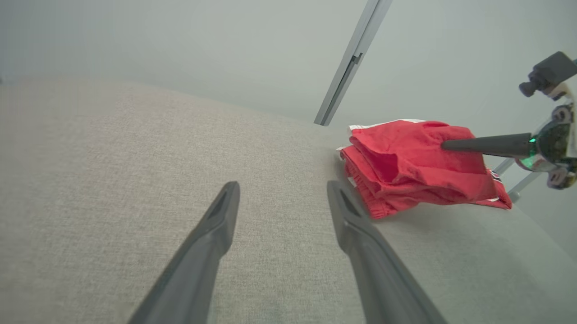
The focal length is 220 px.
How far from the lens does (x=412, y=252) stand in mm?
255

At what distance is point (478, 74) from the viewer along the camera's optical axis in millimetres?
777

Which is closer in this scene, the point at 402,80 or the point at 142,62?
the point at 142,62

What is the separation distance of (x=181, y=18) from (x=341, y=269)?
0.669 metres

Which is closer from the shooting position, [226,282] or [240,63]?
[226,282]

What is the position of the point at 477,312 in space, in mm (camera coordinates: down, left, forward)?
(168, -204, 226)

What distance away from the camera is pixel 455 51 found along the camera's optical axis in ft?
2.363

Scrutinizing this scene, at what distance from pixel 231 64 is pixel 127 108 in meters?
0.403

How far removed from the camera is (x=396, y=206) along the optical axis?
260 mm

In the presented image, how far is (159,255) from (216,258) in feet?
0.419

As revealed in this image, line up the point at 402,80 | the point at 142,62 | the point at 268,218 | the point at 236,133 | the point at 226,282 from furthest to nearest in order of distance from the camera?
the point at 402,80
the point at 142,62
the point at 236,133
the point at 268,218
the point at 226,282

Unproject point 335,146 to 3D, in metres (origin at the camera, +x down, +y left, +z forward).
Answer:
(-0.017, -0.087, 0.406)

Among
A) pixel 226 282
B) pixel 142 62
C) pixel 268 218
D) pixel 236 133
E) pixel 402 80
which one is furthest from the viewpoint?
pixel 402 80

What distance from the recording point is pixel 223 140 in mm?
309

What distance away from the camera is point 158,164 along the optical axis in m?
0.237

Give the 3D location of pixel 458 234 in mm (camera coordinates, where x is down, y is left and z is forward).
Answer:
(112, -245, 312)

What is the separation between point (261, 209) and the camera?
0.758 ft

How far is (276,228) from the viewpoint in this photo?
22.0 cm

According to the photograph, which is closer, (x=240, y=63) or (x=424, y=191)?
(x=424, y=191)

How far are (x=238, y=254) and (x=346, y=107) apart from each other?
0.716m

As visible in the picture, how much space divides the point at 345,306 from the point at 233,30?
656 millimetres

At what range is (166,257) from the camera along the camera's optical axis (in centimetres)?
17.0

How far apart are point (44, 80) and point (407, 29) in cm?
85.7
